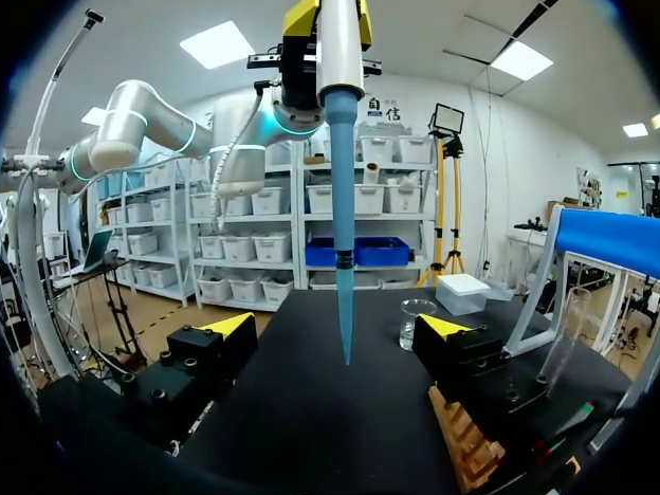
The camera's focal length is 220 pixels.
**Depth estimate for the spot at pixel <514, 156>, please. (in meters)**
1.959m

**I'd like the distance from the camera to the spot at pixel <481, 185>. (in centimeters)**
207.9cm

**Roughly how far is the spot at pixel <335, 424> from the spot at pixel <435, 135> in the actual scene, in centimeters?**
189.9cm

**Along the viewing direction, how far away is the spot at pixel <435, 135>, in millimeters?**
1497mm

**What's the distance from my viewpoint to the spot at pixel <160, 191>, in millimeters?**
2361mm

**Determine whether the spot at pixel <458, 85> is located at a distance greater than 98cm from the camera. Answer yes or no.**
Yes

